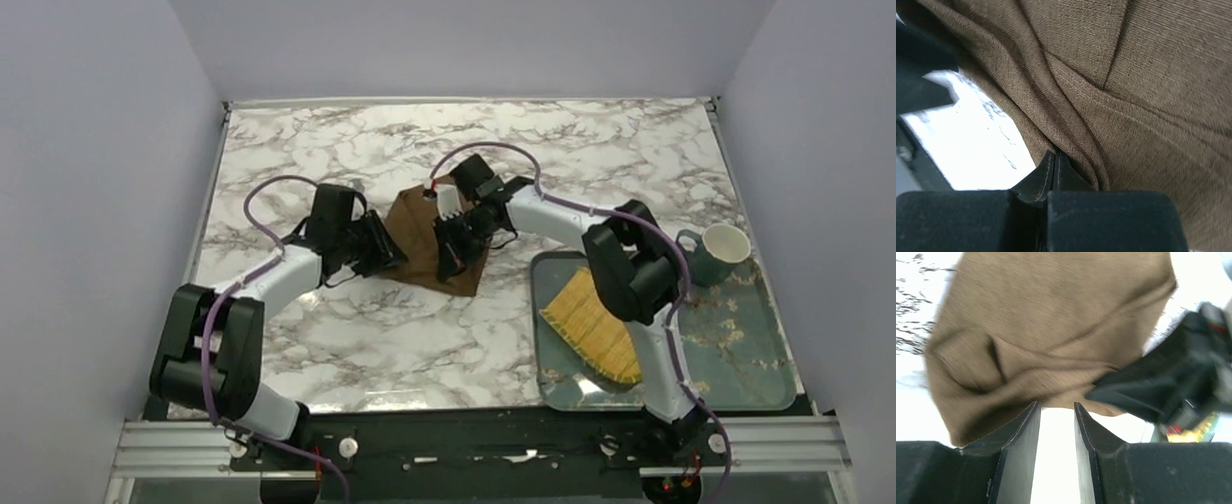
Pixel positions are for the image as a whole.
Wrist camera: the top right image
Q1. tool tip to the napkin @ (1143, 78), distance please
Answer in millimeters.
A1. 77 mm

